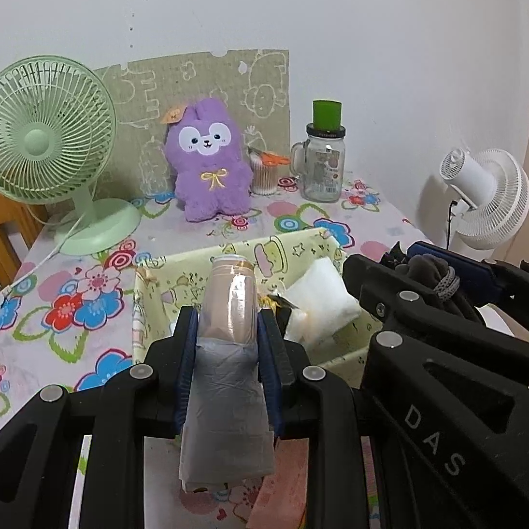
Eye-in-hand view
How wide is the purple plush @ column 208, row 162 from the gripper's point of view? Use a full sentence.
=> Side to side, the width of the purple plush @ column 208, row 162 is about 13.1cm.
please estimate depth for the green fan @ column 44, row 133
Use a full sentence.
=> As far as I can tell, the green fan @ column 44, row 133 is 30.8cm from the camera.
whats closer to the camera the wrapped beige-and-grey soft pack @ column 227, row 360 or the flowered desk @ column 75, row 302
Use a full sentence.
=> The nearer to the camera, of the wrapped beige-and-grey soft pack @ column 227, row 360 and the flowered desk @ column 75, row 302, is the wrapped beige-and-grey soft pack.
